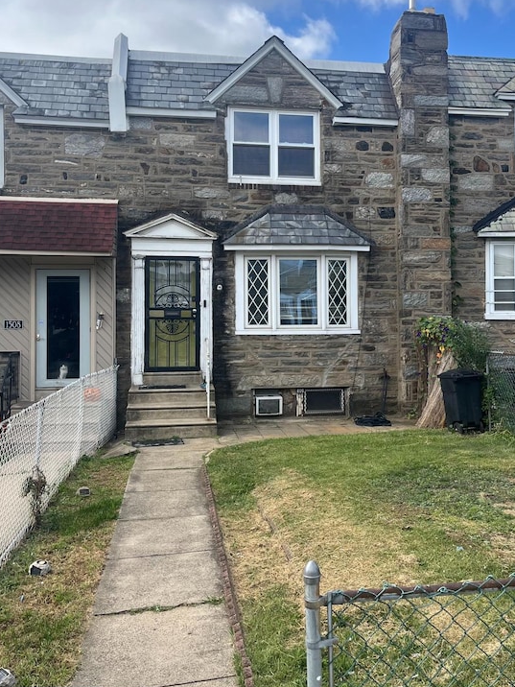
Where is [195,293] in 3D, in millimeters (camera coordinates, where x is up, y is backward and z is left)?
(1035, -11892, 1274)

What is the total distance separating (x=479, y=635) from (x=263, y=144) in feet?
35.0

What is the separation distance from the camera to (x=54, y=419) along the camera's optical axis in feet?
23.5

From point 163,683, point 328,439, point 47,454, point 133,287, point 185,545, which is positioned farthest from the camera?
point 133,287

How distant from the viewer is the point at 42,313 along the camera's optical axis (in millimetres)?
11623

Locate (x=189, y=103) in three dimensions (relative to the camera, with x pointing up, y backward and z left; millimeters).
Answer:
(5052, -12058, 1431)

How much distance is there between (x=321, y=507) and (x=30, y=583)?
9.23 feet

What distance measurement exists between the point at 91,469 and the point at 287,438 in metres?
3.26

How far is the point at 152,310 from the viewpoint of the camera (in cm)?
1180

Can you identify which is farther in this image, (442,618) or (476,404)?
(476,404)

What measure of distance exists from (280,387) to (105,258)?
438cm

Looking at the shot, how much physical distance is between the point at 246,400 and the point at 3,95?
7.89m

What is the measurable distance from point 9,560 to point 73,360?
23.0 feet

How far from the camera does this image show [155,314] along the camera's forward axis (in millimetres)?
11820

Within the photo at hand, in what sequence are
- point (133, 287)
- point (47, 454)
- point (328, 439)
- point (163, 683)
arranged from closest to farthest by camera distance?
point (163, 683)
point (47, 454)
point (328, 439)
point (133, 287)

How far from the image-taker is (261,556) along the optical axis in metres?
4.98

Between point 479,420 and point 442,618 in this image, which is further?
point 479,420

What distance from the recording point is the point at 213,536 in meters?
5.60

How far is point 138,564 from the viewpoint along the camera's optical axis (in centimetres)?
500

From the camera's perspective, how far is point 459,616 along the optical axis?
390cm

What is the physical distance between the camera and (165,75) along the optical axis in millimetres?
12459

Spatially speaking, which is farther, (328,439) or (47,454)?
(328,439)

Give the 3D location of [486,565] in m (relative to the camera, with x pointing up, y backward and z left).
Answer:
(-1.71, -4.50, -1.77)
